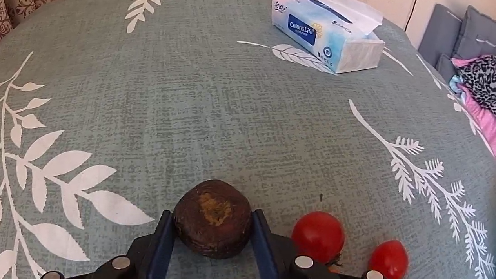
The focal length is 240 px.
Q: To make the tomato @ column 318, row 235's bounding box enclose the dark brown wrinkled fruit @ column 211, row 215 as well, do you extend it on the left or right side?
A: Left.
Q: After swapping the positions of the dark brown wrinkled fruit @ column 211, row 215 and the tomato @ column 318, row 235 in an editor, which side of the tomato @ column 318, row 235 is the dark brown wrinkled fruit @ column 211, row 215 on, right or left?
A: Right.
